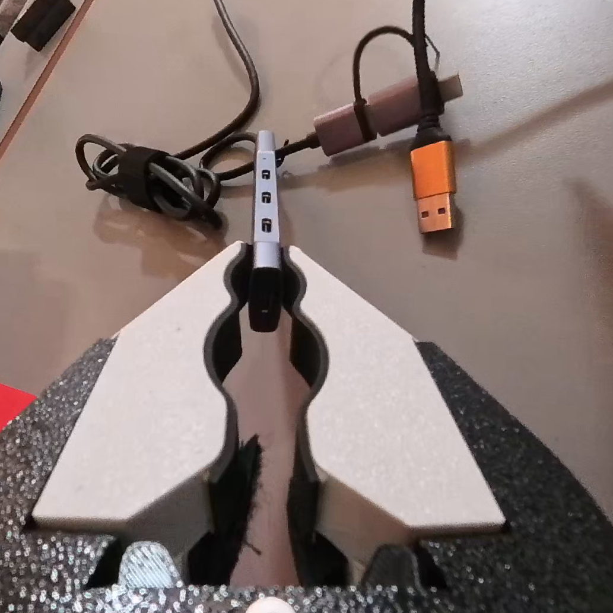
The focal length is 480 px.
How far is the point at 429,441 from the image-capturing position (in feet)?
0.254

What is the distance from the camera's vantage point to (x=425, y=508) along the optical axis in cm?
6.8

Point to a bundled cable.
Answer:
(152, 173)

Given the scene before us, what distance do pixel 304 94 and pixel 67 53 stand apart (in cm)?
29.5

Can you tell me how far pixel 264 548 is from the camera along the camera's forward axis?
6.34 inches

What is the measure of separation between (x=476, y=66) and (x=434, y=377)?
0.496 feet

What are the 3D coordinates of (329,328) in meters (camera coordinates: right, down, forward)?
(0.004, 0.004, 0.100)

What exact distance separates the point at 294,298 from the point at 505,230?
0.262 feet

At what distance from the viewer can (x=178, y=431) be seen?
75 mm

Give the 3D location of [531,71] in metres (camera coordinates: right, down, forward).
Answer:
(0.080, -0.085, 0.178)

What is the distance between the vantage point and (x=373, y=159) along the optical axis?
19.8cm

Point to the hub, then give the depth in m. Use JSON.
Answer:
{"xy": [264, 197], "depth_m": 0.154}

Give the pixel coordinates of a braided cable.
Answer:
(419,13)

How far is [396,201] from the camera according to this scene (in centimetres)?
18.5

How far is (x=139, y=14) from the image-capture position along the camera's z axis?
0.354 m

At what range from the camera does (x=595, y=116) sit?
0.161 metres
